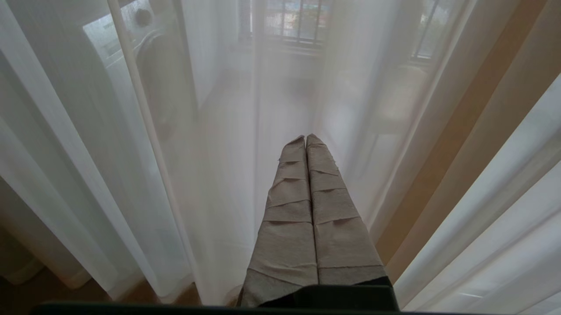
<question>distance camera the surface at (x=85, y=195)</question>
<answer>0.781 m</answer>
<question>For this image, determine the depth of the surface at (x=76, y=194).</question>
<answer>0.761 m</answer>
<question>Say whether the surface at (x=25, y=202) is located less than 0.5 m from the camera that shot this.</question>
<answer>No</answer>
<question>What's the spatial distance between the surface at (x=85, y=195) and the surface at (x=76, y=194)?</question>
<answer>0.024 m</answer>
